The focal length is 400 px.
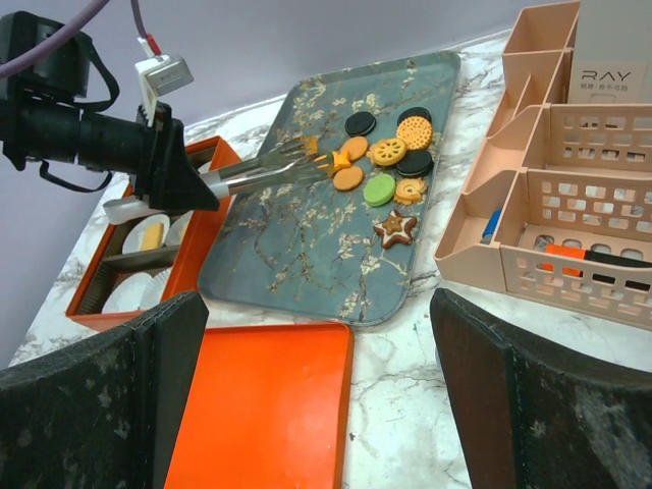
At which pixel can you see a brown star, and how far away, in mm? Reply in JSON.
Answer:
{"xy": [395, 226], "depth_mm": 459}

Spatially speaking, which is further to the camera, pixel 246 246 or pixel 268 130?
pixel 268 130

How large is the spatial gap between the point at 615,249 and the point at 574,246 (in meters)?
0.033

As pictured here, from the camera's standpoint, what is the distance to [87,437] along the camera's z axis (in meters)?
0.080

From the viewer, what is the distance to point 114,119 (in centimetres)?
40.1

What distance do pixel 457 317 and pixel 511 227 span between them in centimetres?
28.5

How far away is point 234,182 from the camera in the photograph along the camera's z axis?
0.495 m

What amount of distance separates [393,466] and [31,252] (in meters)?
0.780

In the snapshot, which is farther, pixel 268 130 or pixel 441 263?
pixel 268 130

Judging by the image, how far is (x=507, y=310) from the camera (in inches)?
14.90

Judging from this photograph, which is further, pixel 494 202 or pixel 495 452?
pixel 494 202

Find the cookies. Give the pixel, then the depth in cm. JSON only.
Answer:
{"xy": [388, 153], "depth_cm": 51.6}

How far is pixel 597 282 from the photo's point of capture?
30.1cm

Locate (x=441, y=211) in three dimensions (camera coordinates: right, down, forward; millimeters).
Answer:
(132, -42, 469)

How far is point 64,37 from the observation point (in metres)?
0.346

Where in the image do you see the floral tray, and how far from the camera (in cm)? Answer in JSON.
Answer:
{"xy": [306, 255], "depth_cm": 51.5}

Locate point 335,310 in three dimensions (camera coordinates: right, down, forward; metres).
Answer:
(0.007, 0.071, 0.455)

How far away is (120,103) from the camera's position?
85.0 cm

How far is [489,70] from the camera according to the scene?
0.561 m

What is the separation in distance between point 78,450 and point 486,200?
402 mm
